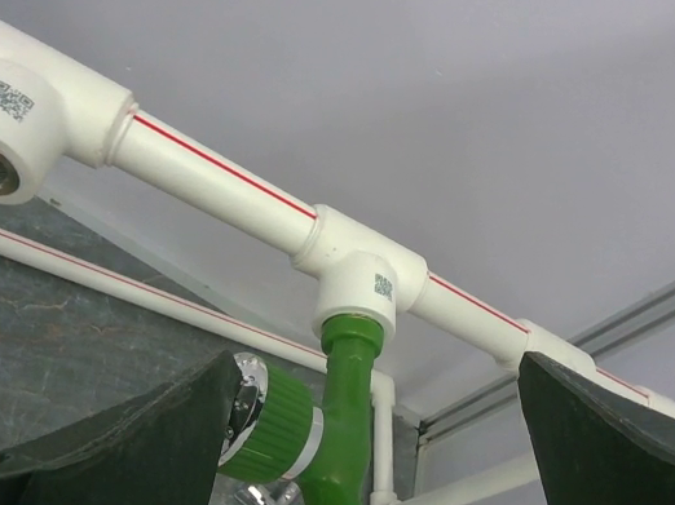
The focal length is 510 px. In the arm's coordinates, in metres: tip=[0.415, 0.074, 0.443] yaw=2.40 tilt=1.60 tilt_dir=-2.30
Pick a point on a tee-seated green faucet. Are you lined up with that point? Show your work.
Tee-seated green faucet: pixel (282, 437)
Going straight down, the gripper lands at: (316, 412)
Offset right in the picture ~ -0.010 m
Offset up in the picture ~ -0.012 m
Picture right, in the arm's axes = (cos(yaw), sin(yaw)) = (cos(2.40), sin(2.40)) = (-0.737, 0.675)
Picture up, in the arm's axes = (-sin(yaw), cos(yaw)) = (-0.675, -0.737)
Move = offset right * picture right + offset up * picture up = -0.010 * (-0.737, 0.675) + (-0.012) * (-0.675, -0.737) = (0.015, 0.002) m
Goal = tip + move = (0.415, 0.074) + (0.015, 0.002) = (0.430, 0.076) m
Distance to move = sqrt(0.015**2 + 0.002**2) = 0.015 m
Lined up (within 0.02 m)? 0.015 < 0.02, so yes
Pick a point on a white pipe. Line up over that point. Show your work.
White pipe: pixel (520, 470)
Going straight down, the gripper lands at: (316, 412)
Offset right in the picture ~ 0.300 m
Offset up in the picture ~ 0.106 m (measured parallel to the ground, though from here the point appears below the landing spot)
Picture right, in the arm's axes = (cos(yaw), sin(yaw)) = (cos(2.40), sin(2.40)) = (-0.737, 0.675)
Picture up, in the arm's axes = (-sin(yaw), cos(yaw)) = (-0.675, -0.737)
Move = offset right * picture right + offset up * picture up = 0.300 * (-0.737, 0.675) + 0.106 * (-0.675, -0.737) = (-0.293, 0.124) m
Goal = tip + move = (0.415, 0.074) + (-0.293, 0.124) = (0.122, 0.198) m
Distance to move = sqrt((-0.293)**2 + 0.124**2) = 0.318 m
Lined up before the move (within 0.02 m)? 0.318 >= 0.02, so no
